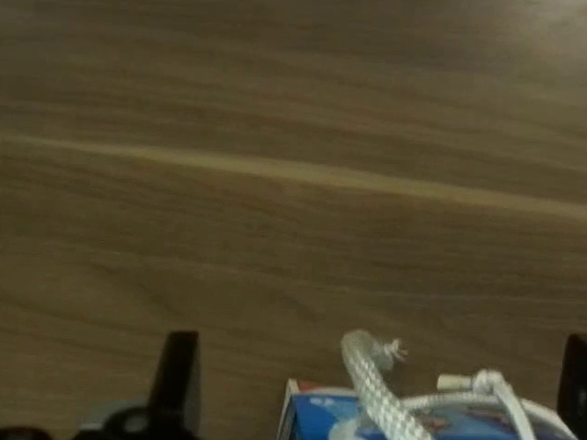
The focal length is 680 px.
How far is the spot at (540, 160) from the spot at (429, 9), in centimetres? Around 12.6 cm.
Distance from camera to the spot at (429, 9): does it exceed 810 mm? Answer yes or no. No
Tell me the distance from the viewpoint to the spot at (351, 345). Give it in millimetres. The camera is 440 mm from the spot at (351, 345).
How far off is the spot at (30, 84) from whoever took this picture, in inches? Around 18.0 in.
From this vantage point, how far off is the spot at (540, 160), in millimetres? About 470 mm.
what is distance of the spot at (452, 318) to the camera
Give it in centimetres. The camera is 46.3 cm from the spot at (452, 318).
